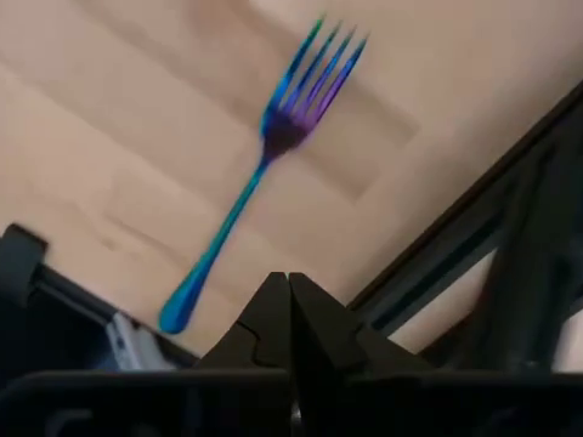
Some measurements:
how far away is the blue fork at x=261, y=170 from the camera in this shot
Roughly 19.8 centimeters
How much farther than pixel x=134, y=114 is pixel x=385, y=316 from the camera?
Roughly 3.5 centimeters
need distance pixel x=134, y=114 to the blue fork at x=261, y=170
Roughly 6.9 centimeters
